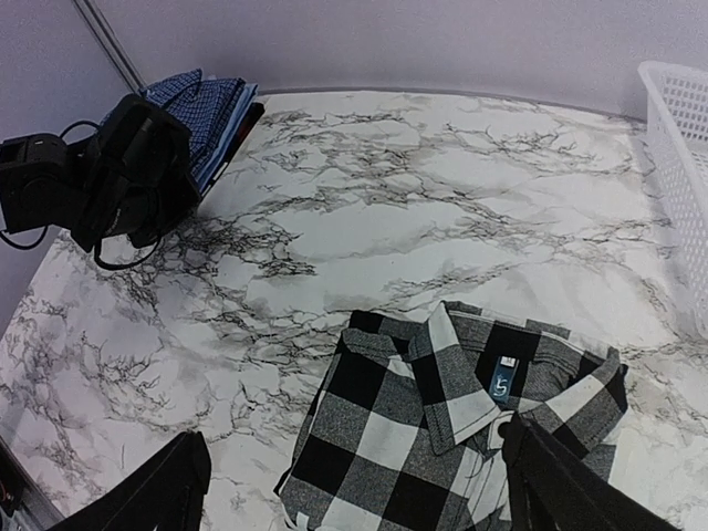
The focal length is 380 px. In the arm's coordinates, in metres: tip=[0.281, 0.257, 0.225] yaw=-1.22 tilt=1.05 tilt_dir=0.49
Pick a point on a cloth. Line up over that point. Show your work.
Cloth: pixel (399, 443)
Where the gripper would land: (406, 471)
Gap right in the image ≈ -0.004 m
Gap up in the image ≈ 0.022 m
Image right, in the arm's axes = (cos(yaw), sin(yaw)) = (cos(-1.22), sin(-1.22)) = (0.344, -0.939)
Image up, in the arm's axes = (-sin(yaw), cos(yaw)) = (0.939, 0.344)
Move = gap right × image right + gap up × image up = -0.004 × (0.344, -0.939) + 0.022 × (0.939, 0.344) = (0.019, 0.011) m
Goal = tip + move = (0.281, 0.257) + (0.019, 0.011) = (0.300, 0.268) m
Distance to move = √(0.019² + 0.011²) = 0.022 m
Lined up before the move (within 0.02 m)? 0.022 ≥ 0.02, so no
